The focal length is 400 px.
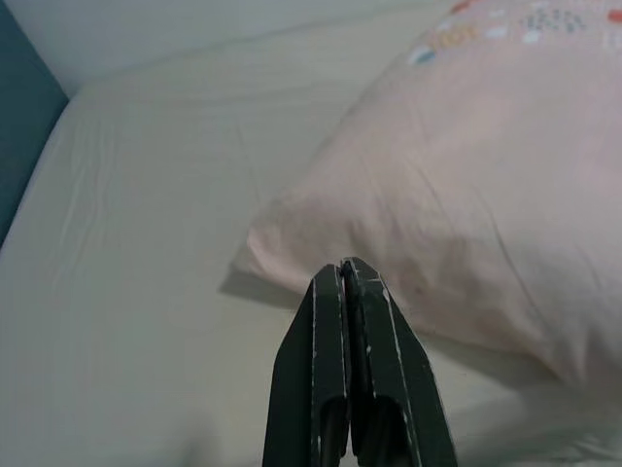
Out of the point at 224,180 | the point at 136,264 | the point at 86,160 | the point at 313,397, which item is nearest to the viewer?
the point at 313,397

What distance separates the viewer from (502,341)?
313mm

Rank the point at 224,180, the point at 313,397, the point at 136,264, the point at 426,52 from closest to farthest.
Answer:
1. the point at 313,397
2. the point at 426,52
3. the point at 136,264
4. the point at 224,180

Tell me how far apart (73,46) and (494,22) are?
859 millimetres

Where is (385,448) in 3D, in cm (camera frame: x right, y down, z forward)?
(1.2, 3.6, 6.6)

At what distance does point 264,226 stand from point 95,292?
27.0 centimetres

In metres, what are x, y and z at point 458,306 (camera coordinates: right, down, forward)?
(0.114, 0.060, 0.319)

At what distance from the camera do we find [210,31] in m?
0.896

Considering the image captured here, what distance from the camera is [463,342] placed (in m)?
0.363

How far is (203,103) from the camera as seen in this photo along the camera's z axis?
780 millimetres

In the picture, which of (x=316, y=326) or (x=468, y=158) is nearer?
(x=316, y=326)

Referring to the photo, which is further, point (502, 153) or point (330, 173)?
point (330, 173)

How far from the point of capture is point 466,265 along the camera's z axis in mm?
300

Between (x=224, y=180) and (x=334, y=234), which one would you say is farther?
(x=224, y=180)

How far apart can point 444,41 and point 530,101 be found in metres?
0.151

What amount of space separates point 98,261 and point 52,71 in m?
0.567

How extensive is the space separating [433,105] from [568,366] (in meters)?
0.241

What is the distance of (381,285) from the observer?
0.087m

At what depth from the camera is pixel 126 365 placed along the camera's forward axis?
0.435 metres

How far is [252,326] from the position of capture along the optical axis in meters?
0.433

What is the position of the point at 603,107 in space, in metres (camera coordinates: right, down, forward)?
(0.237, -0.102, 0.328)

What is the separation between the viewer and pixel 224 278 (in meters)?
0.482

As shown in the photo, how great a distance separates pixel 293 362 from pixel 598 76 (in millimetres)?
409
